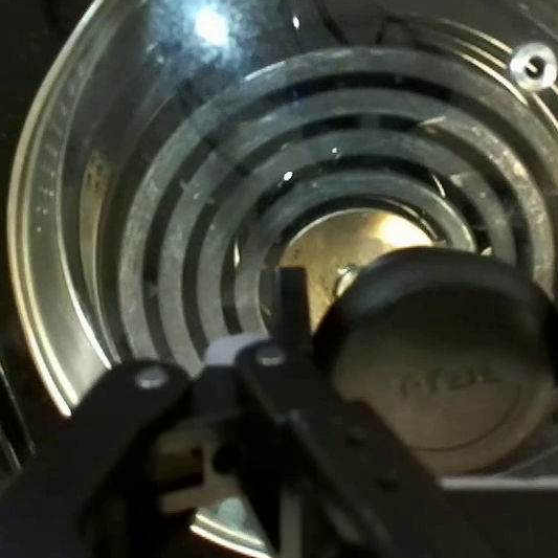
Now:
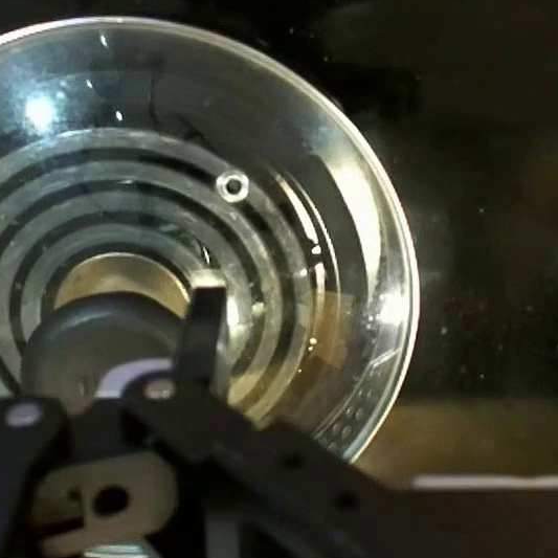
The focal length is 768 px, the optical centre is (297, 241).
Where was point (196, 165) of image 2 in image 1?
[418, 77]
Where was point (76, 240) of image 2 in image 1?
[288, 206]
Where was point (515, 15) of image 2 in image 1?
out of view
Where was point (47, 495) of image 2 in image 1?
on the gripper
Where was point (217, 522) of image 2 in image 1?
on the gripper
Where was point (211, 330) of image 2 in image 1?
on the gripper
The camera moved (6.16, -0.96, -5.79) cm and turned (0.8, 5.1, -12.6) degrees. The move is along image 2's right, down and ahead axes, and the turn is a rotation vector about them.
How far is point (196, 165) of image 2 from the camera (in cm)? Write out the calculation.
In image 1: (418, 77)
Lens distortion: small
Corrected for the turn = (418, 77) rotated by (-0.8, -5.1, 12.6) degrees = (380, 112)
Disparity in x = 380 - 196 = 184 px
Pixels from centre = 380 - 297 = 83 px
Depth = (focal length · move right - pixels from centre · move ahead) / disparity = (768 · 6.16 - 83 · (-5.79)) / 184 = (4730.88 - (-480.57)) / 184 = 5211.45 / 184 = 28.3 cm
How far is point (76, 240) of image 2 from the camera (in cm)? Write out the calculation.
In image 1: (288, 206)
Lens distortion: small
Corrected for the turn = (288, 206) rotated by (-0.8, -5.1, 12.6) degrees = (227, 208)
Disparity in x = 227 - 76 = 151 px
Pixels from centre = 227 - 297 = -70 px
Depth = (focal length · move right - pixels from centre · move ahead) / disparity = (768 · 6.16 - (-70) · (-5.79)) / 151 = (4730.88 - 405.3) / 151 = 4325.58 / 151 = 28.6 cm
